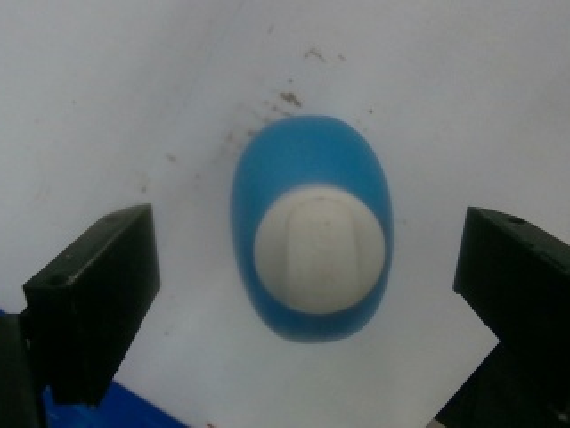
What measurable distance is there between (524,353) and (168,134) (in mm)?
249

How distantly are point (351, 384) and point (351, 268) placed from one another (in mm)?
257

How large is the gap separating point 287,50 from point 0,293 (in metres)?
0.289

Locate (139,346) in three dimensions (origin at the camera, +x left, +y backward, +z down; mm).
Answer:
(117, -306, 107)

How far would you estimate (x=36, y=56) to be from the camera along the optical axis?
0.263 meters

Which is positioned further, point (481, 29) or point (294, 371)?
point (294, 371)

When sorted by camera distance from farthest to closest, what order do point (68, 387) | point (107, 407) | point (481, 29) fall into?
point (107, 407) → point (481, 29) → point (68, 387)

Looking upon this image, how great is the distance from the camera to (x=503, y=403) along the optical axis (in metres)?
0.316

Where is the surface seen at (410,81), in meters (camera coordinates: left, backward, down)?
(-0.086, -0.267, -0.091)

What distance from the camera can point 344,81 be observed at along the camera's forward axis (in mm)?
267

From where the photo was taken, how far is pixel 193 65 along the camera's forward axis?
265mm

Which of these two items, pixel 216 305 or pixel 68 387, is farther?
pixel 216 305

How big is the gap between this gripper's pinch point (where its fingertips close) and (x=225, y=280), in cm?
19.3

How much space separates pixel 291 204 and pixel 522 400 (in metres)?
0.328

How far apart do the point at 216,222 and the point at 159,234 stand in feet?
0.147

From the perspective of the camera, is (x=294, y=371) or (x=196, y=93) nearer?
(x=196, y=93)

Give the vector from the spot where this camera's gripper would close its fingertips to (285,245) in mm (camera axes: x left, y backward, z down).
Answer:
(5, 24, 0)

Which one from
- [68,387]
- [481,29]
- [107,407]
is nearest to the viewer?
[68,387]

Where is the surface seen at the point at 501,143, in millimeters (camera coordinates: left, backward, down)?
(-151, -276, -49)

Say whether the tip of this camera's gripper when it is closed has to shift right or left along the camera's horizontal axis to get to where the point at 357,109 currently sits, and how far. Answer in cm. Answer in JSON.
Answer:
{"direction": "right", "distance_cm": 4.5}

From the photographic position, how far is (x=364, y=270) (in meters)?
0.094

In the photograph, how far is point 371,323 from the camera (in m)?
0.302

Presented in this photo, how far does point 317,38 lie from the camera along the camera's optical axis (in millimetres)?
262

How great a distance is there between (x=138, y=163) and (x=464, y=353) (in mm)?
289

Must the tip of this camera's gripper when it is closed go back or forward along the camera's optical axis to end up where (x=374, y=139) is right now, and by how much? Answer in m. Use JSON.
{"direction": "forward", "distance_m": 0.161}

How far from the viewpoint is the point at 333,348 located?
307 mm

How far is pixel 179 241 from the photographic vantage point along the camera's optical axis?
0.289m
